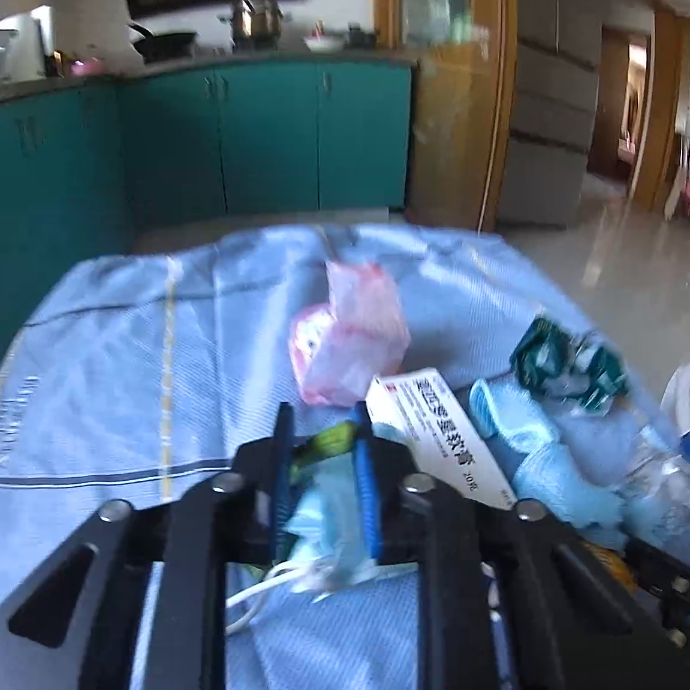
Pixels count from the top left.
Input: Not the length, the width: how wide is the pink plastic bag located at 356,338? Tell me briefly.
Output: Roughly 6.8 centimeters.
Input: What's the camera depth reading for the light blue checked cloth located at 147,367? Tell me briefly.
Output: Around 23.8 centimeters.
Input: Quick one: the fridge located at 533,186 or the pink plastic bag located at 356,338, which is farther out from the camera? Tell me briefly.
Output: The fridge.
